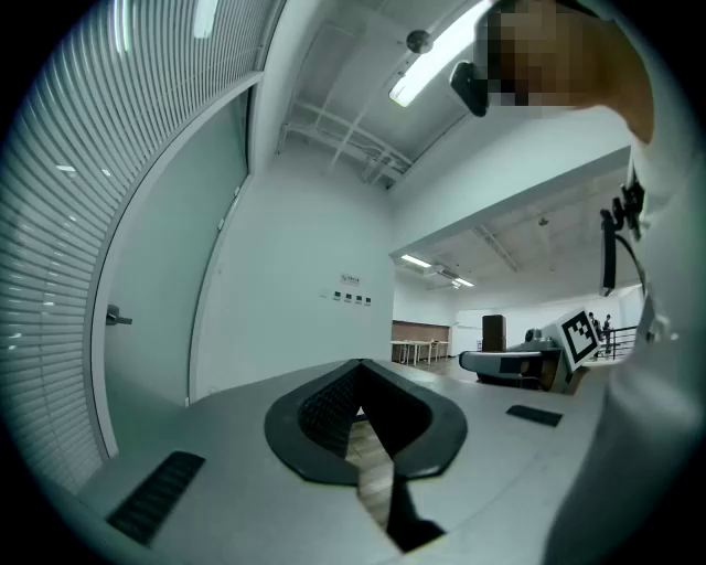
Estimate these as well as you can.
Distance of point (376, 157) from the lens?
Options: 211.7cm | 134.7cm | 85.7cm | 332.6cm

211.7cm

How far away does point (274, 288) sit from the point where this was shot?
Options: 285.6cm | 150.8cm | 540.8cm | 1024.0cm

150.8cm

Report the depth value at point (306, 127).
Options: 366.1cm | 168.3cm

168.3cm

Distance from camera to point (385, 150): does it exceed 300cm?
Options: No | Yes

No

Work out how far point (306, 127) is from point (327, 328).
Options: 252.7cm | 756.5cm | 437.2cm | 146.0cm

252.7cm

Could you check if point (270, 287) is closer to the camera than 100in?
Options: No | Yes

Yes

